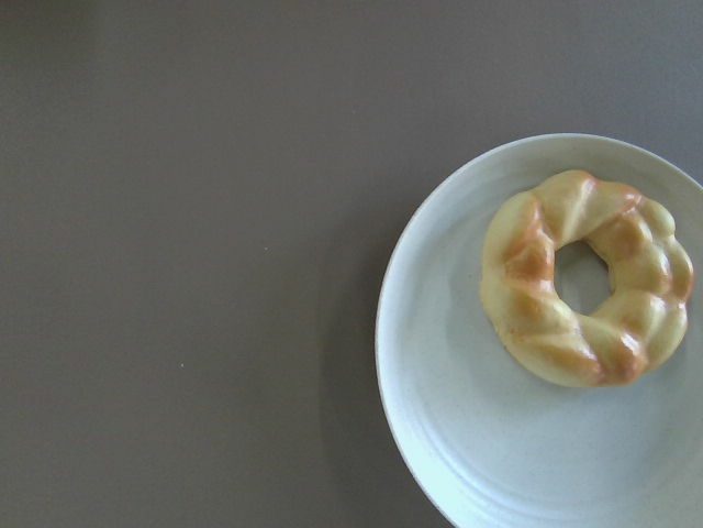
1. so where's the donut relative to the camera? x, y, z please, in centimetres, axes x right, y down, z forward.
(11.8, 3.6, 23.2)
